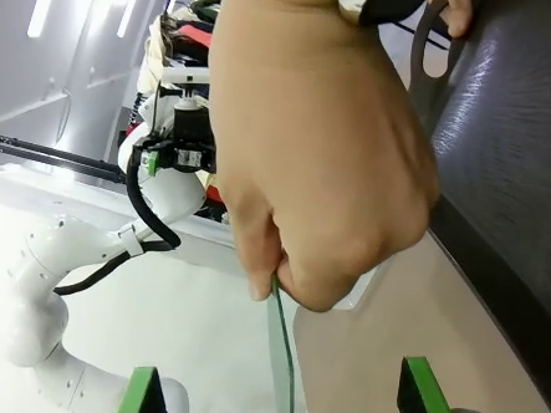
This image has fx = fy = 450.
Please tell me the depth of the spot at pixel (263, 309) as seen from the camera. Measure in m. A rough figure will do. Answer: 1.92 m
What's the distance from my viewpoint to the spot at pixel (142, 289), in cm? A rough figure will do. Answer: 185 cm
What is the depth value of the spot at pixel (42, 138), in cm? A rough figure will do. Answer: 354 cm
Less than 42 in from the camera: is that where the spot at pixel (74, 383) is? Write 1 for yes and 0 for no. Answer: 1
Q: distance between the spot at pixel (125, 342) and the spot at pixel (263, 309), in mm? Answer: 674 mm
